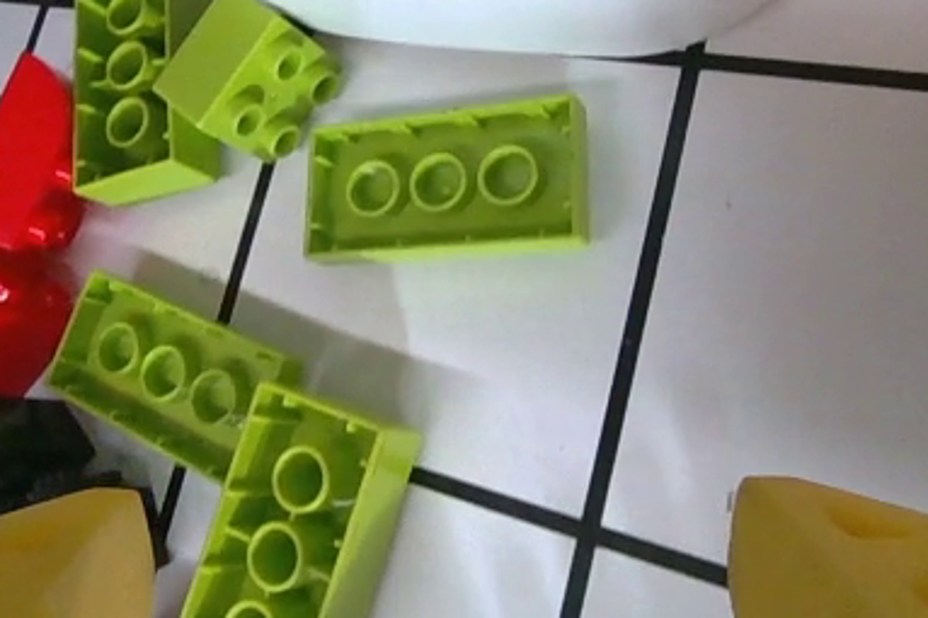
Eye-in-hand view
> Hey, if I nudge the gripper 3 centimeters forward, are the fingertips going to end up past the green brick located at 277,609? True or false?
False
> Should the small red plastic brick located at 18,202 go left or right if it is to be horizontally centred in this photo?
Right
> To reach the green brick located at 277,609, which way would the small red plastic brick located at 18,202 need to slide across the image, right or left?
Right
> The small red plastic brick located at 18,202 doesn't move. Which direction in the frame, up or down, does the green brick located at 277,609 have to travel to reach it?
Up
> Would a 6 centimeters forward shift leave the gripper's fingertips short of the small red plastic brick located at 18,202? True or false?
True
